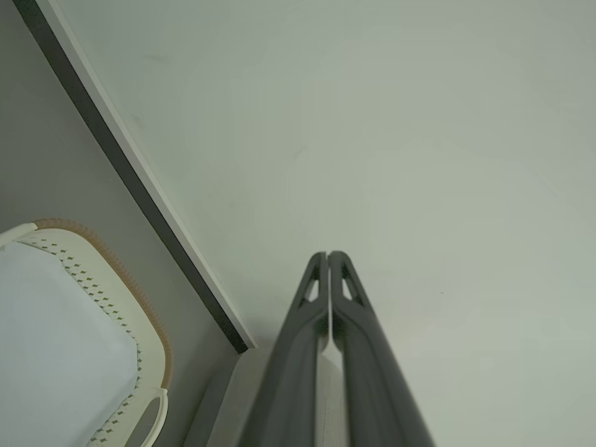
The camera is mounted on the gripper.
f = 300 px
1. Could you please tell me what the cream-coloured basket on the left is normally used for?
It is normally used for holding, storing or carrying things such as laundry or household items.
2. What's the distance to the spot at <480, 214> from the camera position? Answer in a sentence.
The spot at <480, 214> appears at a camera distance of 57.0 centimeters.
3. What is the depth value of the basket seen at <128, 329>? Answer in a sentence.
From the lens, the basket seen at <128, 329> is about 47.0 centimeters away.
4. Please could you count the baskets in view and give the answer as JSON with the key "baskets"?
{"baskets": 1}
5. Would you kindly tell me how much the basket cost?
Sorry, the photo can't show that.
